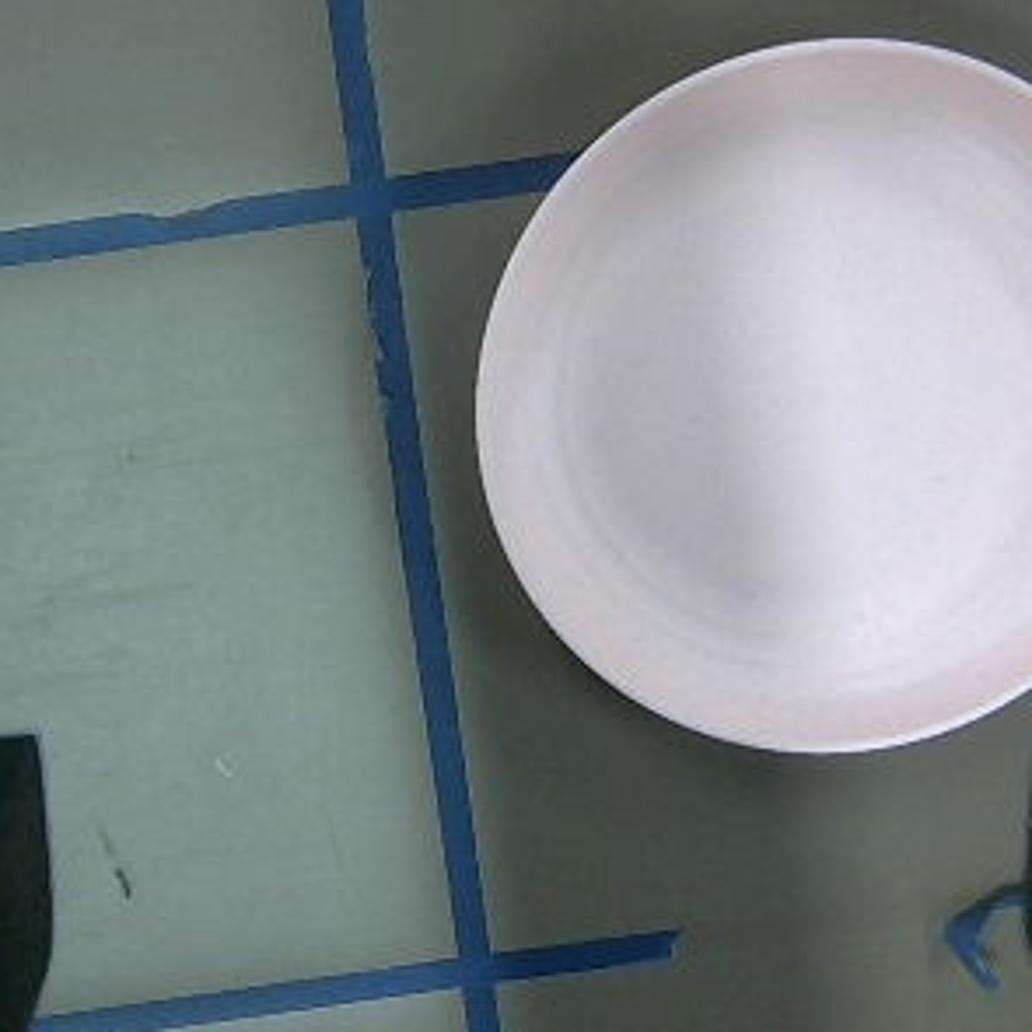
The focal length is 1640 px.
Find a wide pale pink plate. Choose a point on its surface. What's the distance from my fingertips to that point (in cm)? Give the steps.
Where the fingertips would meet: pixel (535, 775), depth ~ 15.9 cm
Wide pale pink plate: pixel (834, 404), depth ~ 47.1 cm
Forward = object depth - fingertip depth = 47.1 - 15.9 = 31.2 cm
Right of the fingertips ~ 10.8 cm
Down from the fingertips ~ -3.1 cm
Total distance = sqrt(forward**2 + right**2 + down**2) = sqrt(31.2**2 + 10.8**2 + (-3.1)**2) = 33.2 cm
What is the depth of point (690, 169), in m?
0.453
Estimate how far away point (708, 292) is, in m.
0.464
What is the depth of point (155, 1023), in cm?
50.6
